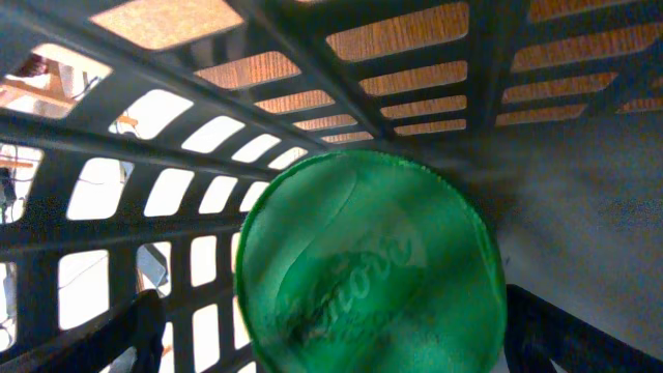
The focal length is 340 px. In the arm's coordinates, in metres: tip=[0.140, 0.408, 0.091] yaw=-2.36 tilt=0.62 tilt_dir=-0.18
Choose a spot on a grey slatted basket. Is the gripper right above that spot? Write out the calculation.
Grey slatted basket: pixel (580, 207)
Going straight down, the gripper lands at: (329, 305)
Error right in the image ≈ 0.078 m
Error up in the image ≈ 0.028 m
Image right, in the arm's axes = (cos(yaw), sin(yaw)) = (cos(-2.36), sin(-2.36)) = (-0.710, -0.704)
Image up, in the arm's axes = (-sin(yaw), cos(yaw)) = (0.704, -0.710)
Move = error right * image right + error up * image up = 0.078 * (-0.710, -0.704) + 0.028 * (0.704, -0.710) = (-0.036, -0.075) m
Goal = tip + move = (0.140, 0.408) + (-0.036, -0.075) = (0.104, 0.333) m
Length of the move = sqrt((-0.036)^2 + (-0.075)^2) = 0.083 m
Lined up (within 0.02 m)? 0.083 >= 0.02, so no
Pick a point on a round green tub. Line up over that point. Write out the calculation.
Round green tub: pixel (368, 259)
Going straight down, the gripper lands at: (329, 305)
Error right in the image ≈ 0.015 m
Error up in the image ≈ 0.016 m
Image right, in the arm's axes = (cos(yaw), sin(yaw)) = (cos(-2.36), sin(-2.36)) = (-0.710, -0.704)
Image up, in the arm's axes = (-sin(yaw), cos(yaw)) = (0.704, -0.710)
Move = error right * image right + error up * image up = 0.015 * (-0.710, -0.704) + 0.016 * (0.704, -0.710) = (0.001, -0.022) m
Goal = tip + move = (0.140, 0.408) + (0.001, -0.022) = (0.141, 0.386) m
Length of the move = sqrt(0.001^2 + (-0.022)^2) = 0.022 m
Lined up before moving (within 0.02 m)? 0.022 >= 0.02, so no
